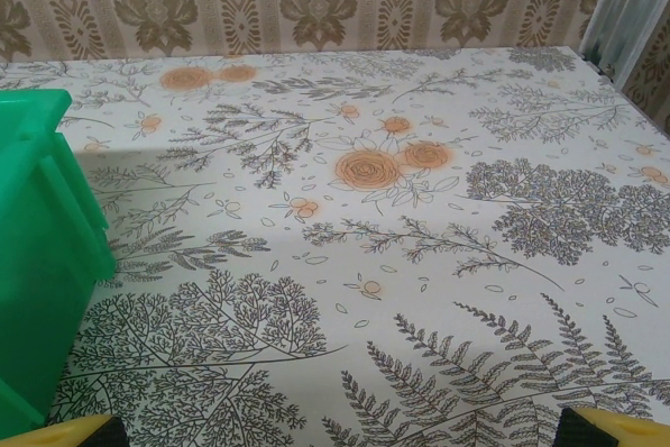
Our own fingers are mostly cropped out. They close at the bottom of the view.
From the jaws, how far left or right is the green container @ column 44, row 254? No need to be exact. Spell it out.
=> left by one hundred eight millimetres
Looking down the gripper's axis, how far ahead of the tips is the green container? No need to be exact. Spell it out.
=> seventy-eight millimetres
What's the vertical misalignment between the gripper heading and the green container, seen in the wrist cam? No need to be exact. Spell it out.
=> up by eight millimetres
